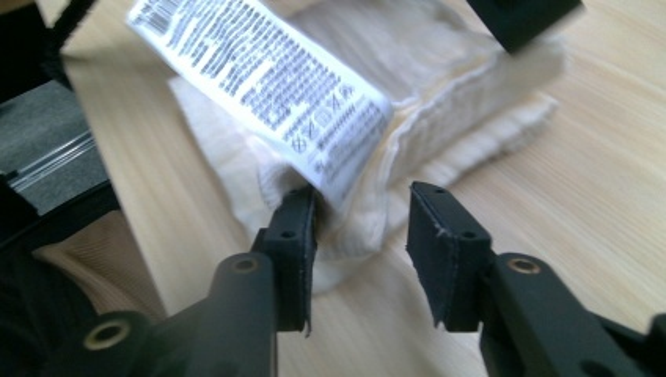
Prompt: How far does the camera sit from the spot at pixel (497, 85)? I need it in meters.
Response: 0.144 metres

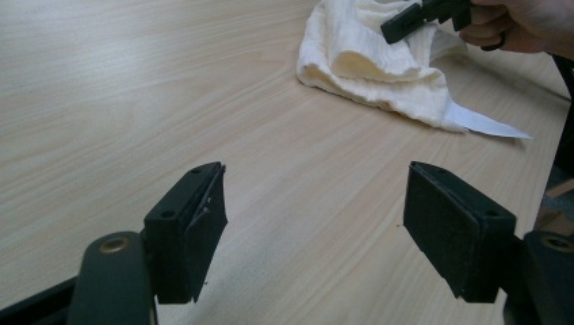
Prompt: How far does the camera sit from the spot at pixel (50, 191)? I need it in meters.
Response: 0.150 metres

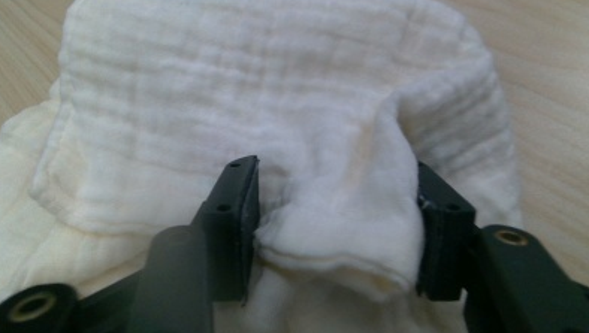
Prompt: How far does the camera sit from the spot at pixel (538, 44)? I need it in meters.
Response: 0.136 metres

